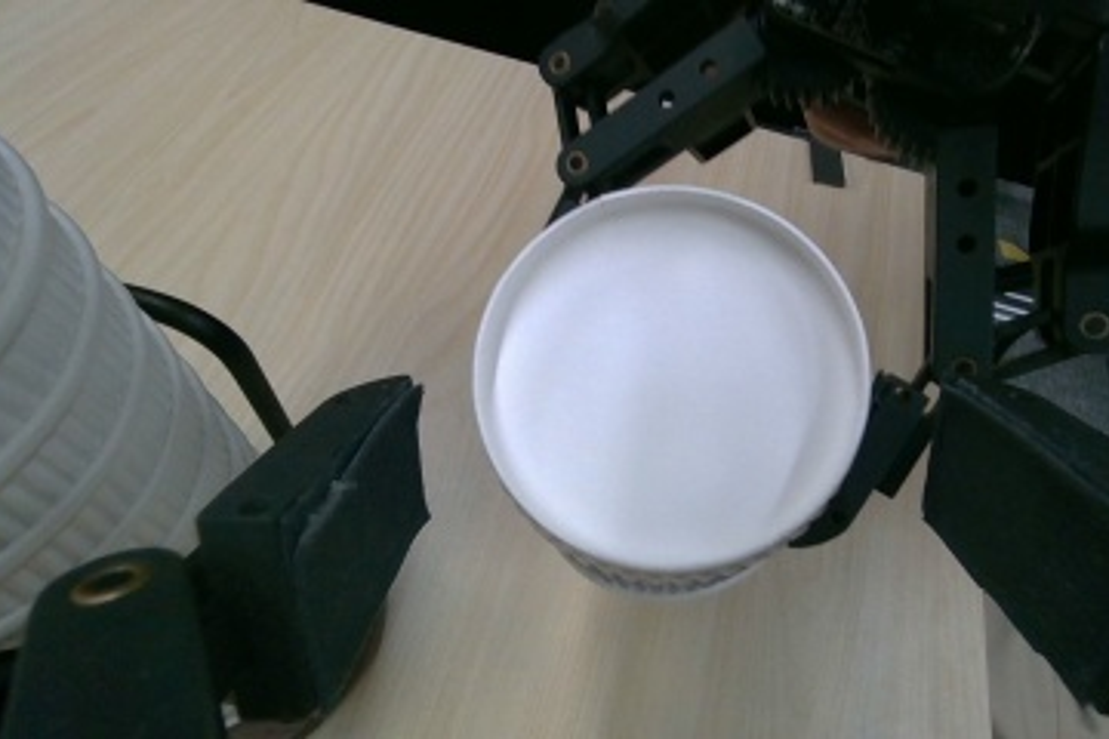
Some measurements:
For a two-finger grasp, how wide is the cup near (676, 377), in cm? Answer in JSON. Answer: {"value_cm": 5.7}
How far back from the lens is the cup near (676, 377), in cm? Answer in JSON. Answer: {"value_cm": 9.8}
